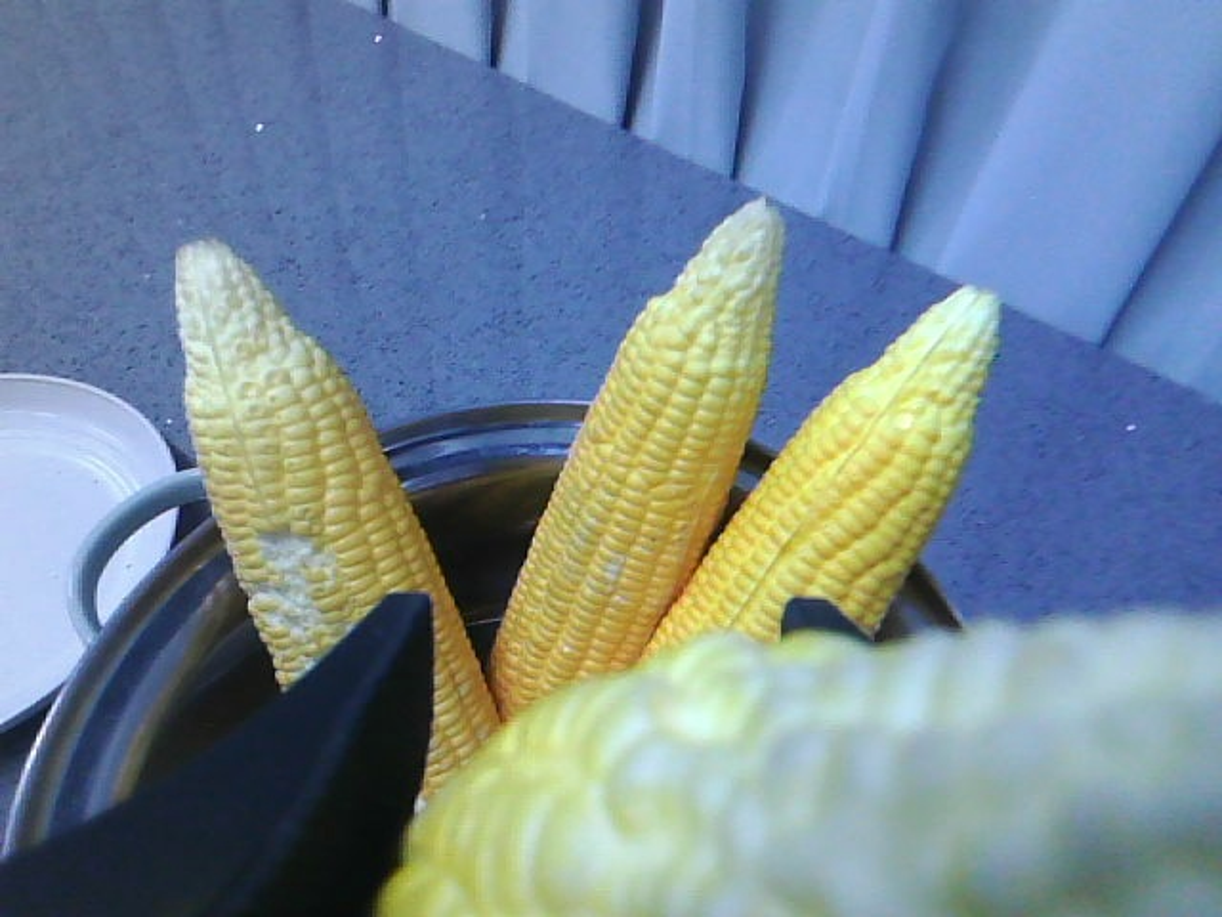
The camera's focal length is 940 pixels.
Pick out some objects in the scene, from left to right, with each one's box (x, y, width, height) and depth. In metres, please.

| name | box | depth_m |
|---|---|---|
| white plate | [0, 374, 178, 358] | 0.442 |
| metal pot | [6, 403, 954, 449] | 0.251 |
| light blue curtain | [388, 0, 834, 399] | 0.481 |

